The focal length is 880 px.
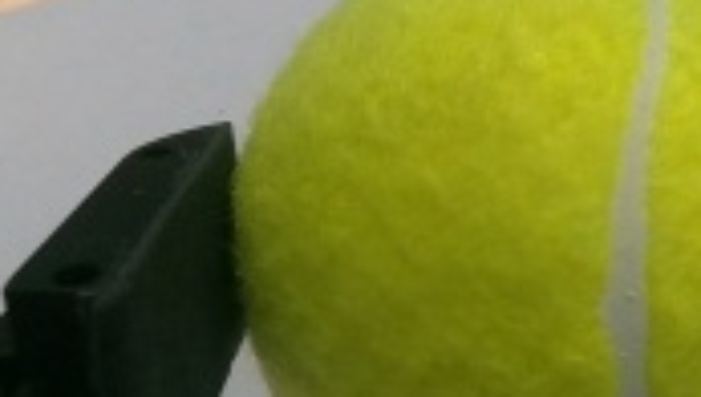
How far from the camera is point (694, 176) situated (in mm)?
81

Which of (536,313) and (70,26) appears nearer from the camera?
(536,313)

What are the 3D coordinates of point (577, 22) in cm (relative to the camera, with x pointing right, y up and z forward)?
(2.2, 1.7, 8.6)

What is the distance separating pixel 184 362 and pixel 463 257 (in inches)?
1.22

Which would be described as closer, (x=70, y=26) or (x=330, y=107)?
(x=330, y=107)

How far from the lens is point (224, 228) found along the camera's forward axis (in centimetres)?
10.6

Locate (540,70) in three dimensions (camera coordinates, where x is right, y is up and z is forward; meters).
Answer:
(0.018, 0.012, 0.083)

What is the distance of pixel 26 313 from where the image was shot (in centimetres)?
7.9

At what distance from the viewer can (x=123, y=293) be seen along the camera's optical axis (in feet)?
0.26

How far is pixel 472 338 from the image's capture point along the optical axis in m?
0.08

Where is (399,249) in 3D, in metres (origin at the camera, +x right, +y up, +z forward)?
(0.005, -0.005, 0.086)

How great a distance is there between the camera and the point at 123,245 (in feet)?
0.28

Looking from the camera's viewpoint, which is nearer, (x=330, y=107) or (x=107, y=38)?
(x=330, y=107)

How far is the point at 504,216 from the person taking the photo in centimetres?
8.2

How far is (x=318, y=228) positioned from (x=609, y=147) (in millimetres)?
31

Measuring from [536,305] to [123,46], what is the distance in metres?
0.28

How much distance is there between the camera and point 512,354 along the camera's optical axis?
0.08 metres

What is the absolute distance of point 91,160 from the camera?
299 mm

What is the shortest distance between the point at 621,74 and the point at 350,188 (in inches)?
1.13

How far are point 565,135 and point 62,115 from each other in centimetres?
26.0

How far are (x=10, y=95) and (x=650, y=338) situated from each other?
0.28m
